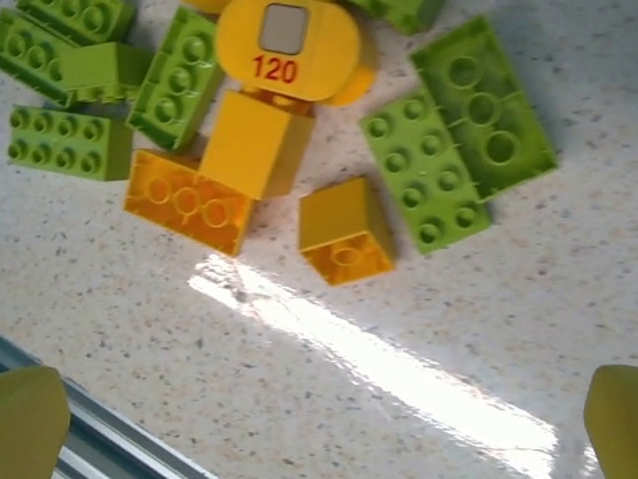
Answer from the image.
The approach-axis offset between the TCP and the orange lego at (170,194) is 152mm.
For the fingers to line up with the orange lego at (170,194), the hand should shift 70mm left.
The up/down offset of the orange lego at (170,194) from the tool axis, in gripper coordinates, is 36mm down.
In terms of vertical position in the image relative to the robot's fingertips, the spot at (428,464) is further down.
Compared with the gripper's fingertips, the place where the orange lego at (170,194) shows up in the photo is higher.
